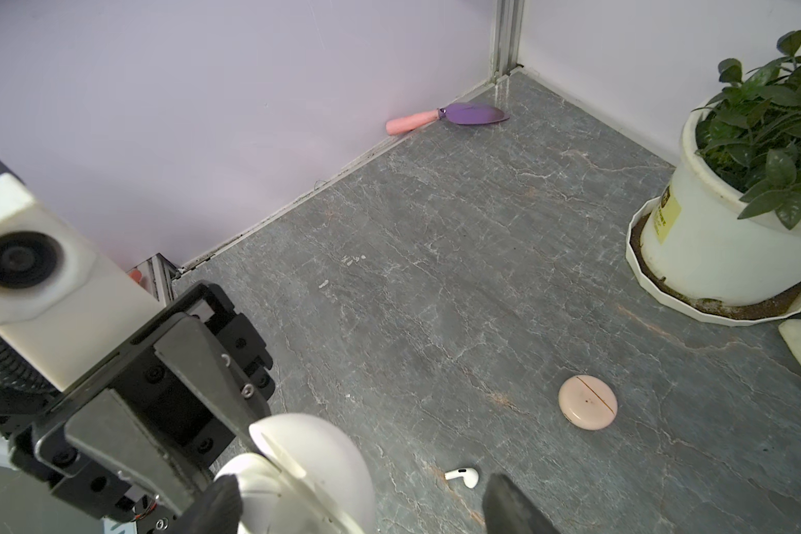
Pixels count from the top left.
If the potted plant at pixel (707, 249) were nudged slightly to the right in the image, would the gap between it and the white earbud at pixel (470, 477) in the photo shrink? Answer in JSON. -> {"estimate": "no"}
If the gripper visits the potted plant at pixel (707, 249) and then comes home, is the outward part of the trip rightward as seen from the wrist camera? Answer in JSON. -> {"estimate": "yes"}
